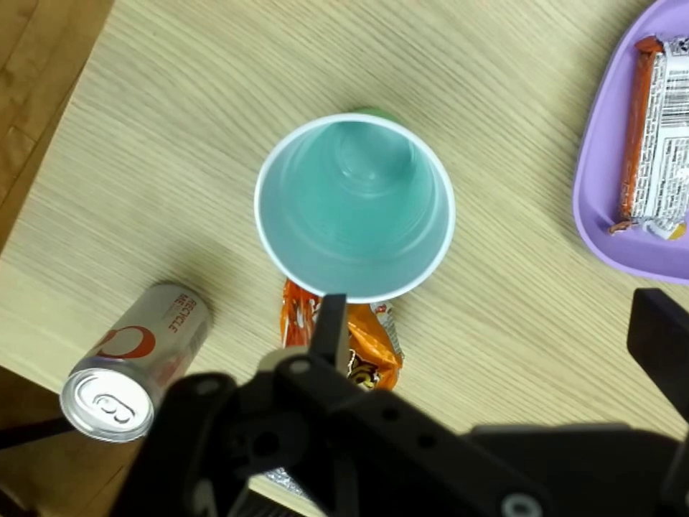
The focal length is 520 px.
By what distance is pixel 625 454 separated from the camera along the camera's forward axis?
0.084 meters

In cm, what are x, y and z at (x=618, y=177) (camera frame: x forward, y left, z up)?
(33.3, -18.2, 5.4)

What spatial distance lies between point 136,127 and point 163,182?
39mm

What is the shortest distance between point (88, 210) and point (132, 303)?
76 mm

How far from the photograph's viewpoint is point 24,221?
15.50 inches

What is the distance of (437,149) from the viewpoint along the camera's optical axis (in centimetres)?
34.1

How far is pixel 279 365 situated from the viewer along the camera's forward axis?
0.114 metres

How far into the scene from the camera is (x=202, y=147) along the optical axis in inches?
14.05

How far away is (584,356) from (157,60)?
369mm

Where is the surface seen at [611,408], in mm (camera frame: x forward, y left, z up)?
(417, -221, -125)

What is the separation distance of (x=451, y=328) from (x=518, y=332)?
52 millimetres

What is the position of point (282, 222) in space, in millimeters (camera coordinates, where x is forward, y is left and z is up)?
(265, 31, 18)

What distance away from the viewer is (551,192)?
0.345 meters

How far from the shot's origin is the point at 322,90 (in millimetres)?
333

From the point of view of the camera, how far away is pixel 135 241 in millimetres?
392

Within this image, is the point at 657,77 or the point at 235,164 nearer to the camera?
the point at 657,77

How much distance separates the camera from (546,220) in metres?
0.354

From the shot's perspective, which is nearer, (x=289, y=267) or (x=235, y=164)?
(x=289, y=267)

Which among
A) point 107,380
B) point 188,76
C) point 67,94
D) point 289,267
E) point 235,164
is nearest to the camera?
point 289,267

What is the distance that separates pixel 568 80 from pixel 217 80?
220 mm

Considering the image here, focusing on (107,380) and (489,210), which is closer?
(107,380)

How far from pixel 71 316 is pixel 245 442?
37.4cm

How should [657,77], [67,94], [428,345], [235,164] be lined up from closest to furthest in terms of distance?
[657,77] < [235,164] < [428,345] < [67,94]
